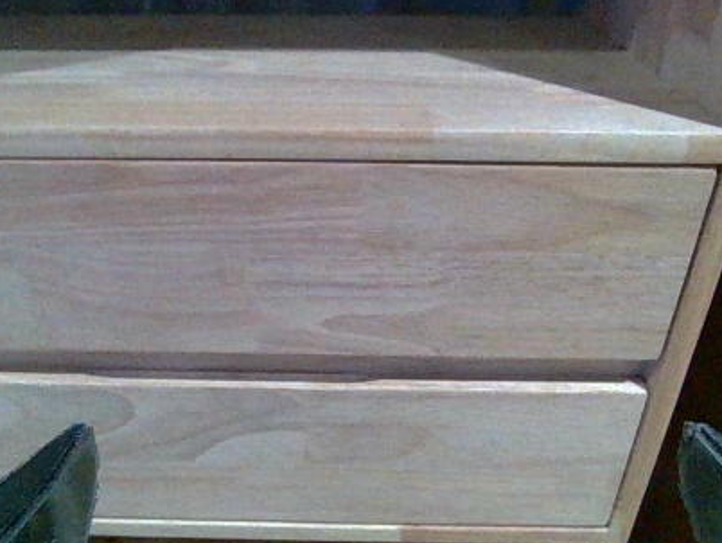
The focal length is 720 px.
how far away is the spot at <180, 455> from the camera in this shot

Close to 51.1 cm.

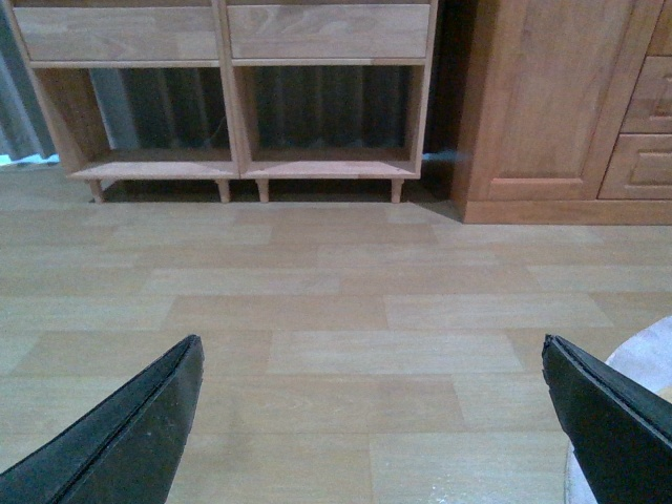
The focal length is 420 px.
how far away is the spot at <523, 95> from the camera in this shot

Close to 112.1 cm.

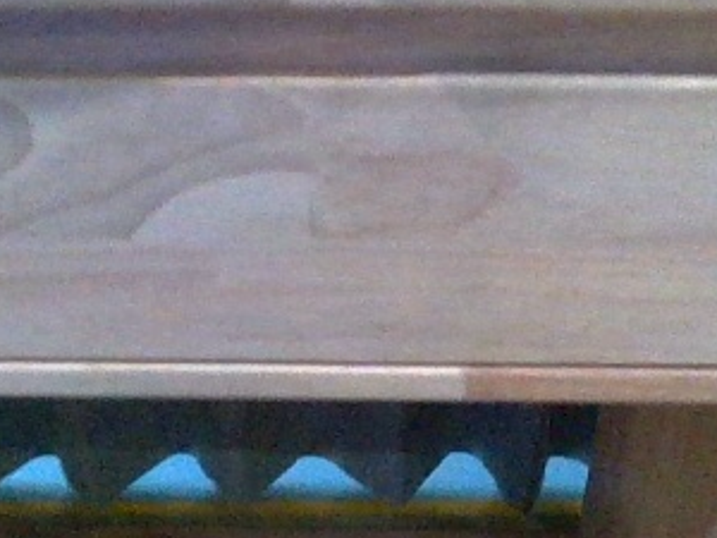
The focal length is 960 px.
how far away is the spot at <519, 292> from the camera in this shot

Close to 43.0 cm.

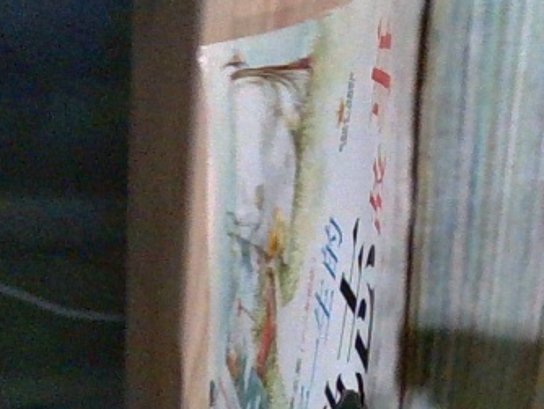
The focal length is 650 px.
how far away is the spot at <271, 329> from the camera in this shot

Close to 18.2 cm.

